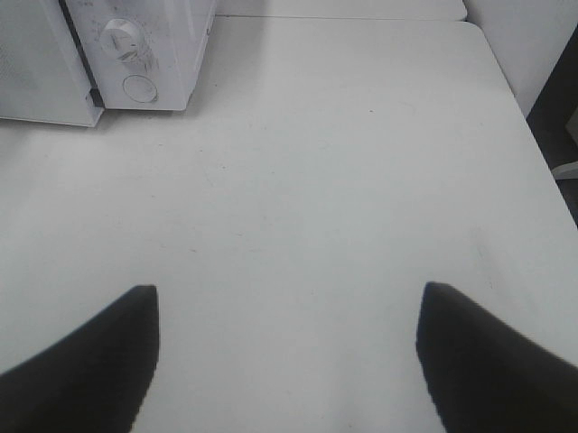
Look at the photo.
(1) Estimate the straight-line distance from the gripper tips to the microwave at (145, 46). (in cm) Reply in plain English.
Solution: The microwave at (145, 46) lies roughly 41.1 cm from the fingertips.
